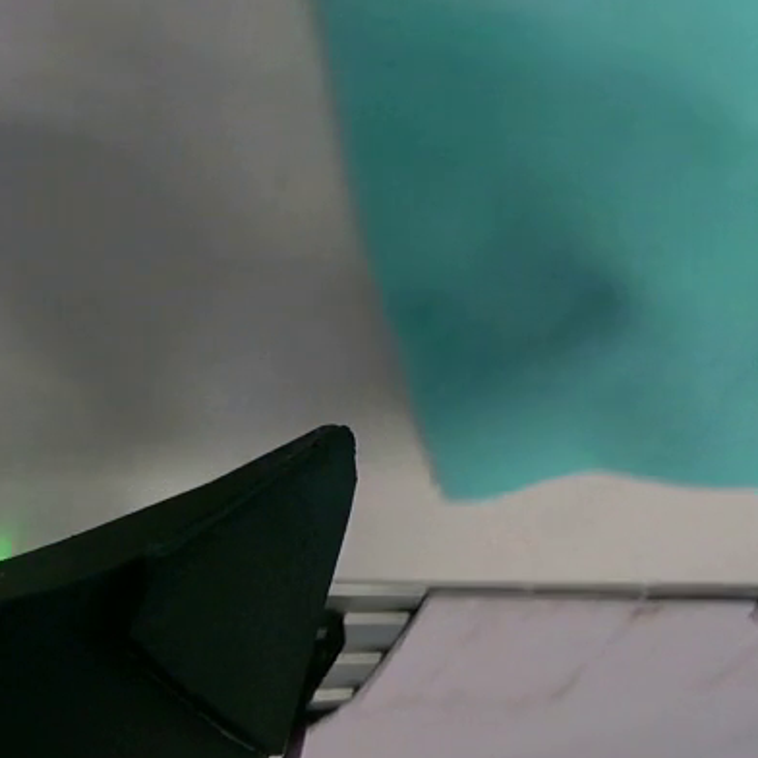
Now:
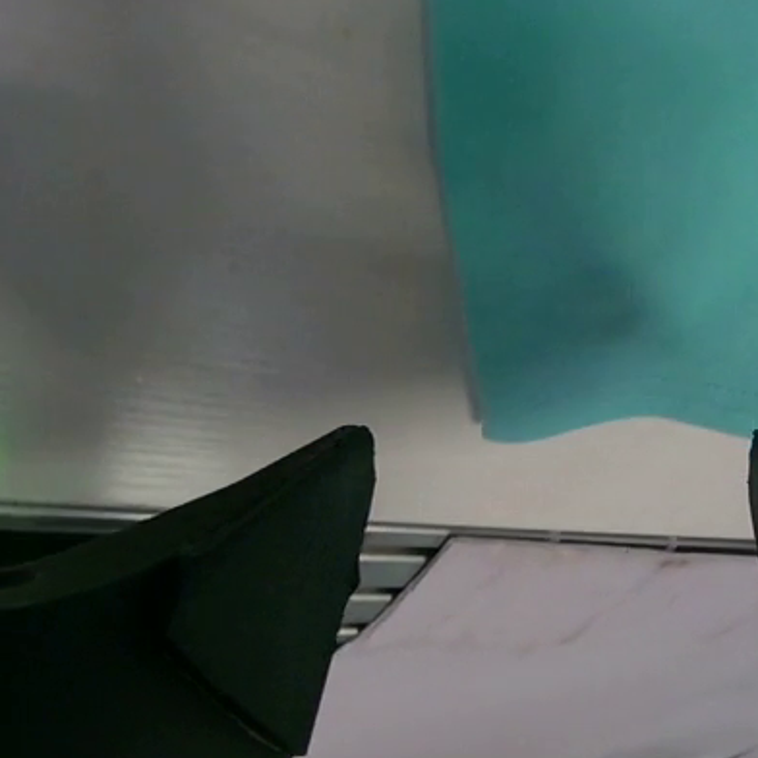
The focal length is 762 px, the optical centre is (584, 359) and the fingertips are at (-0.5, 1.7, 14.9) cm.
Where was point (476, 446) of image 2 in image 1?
[438, 509]
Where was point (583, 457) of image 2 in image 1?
[541, 512]
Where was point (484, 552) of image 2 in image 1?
[462, 606]
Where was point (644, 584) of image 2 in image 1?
[622, 634]
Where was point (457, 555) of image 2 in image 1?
[436, 611]
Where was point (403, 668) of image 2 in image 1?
[400, 729]
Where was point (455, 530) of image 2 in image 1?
[432, 586]
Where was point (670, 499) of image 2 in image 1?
[630, 551]
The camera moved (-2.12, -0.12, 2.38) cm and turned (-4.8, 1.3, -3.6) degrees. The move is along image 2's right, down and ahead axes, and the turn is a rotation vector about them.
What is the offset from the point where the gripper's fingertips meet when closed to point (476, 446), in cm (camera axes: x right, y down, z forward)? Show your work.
Match in image 1: (438, 509)
Lens distortion: small
Without the rotation = (438, 509) rotated by (4.8, -1.3, 3.6) degrees = (415, 434)
Disparity in x = 415 − 476 = -61 px
Pixels from centre = 415 − 584 = -169 px
Depth = (focal length × move right − pixels from centre × move ahead) ÷ disparity = (762 × (-2.12) − (-169) × 2.38) ÷ (-61) = (-1615.44 − (-402.22)) ÷ (-61) = -1213.22 ÷ (-61) = 19.9 cm
Right of the camera = (x − centre x) × depth ÷ focal length = (476 − 584) × 19.9 ÷ 762 = -2.8 cm
Down from the camera = (y − centre y) × depth ÷ focal length = (446 − 359) × 19.9 ÷ 762 = 2.3 cm
Offset = (right, down, depth) − fingertips = (-2.8, 2.3, 19.9) − (-0.5, 1.7, 14.9) = (-2.3, 0.6, 5.0) cm
If I closed now, would that point be between the fingertips? no
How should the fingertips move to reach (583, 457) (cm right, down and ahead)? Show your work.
Match in image 1: (541, 512)
Lens distortion: small
Without the rotation = (541, 512) rotated by (4.8, -1.3, 3.6) degrees = (517, 443)
Disparity in x = 517 − 583 = -66 px
Pixels from centre = 517 − 584 = -67 px
Depth = (focal length × move right − pixels from centre × move ahead) ÷ disparity = (762 × (-2.12) − (-67) × 2.38) ÷ (-66) = (-1615.44 − (-159.46)) ÷ (-66) = -1455.98 ÷ (-66) = 22.1 cm
Right of the camera = (x − centre x) × depth ÷ focal length = (583 − 584) × 22.1 ÷ 762 = 0.0 cm
Down from the camera = (y − centre y) × depth ÷ focal length = (457 − 359) × 22.1 ÷ 762 = 2.8 cm
Offset = (right, down, depth) − fingertips = (0.0, 2.8, 22.1) − (-0.5, 1.7, 14.9) = (0.5, 1.1, 7.2) cm
If I closed now, would that point be between the fingertips? no
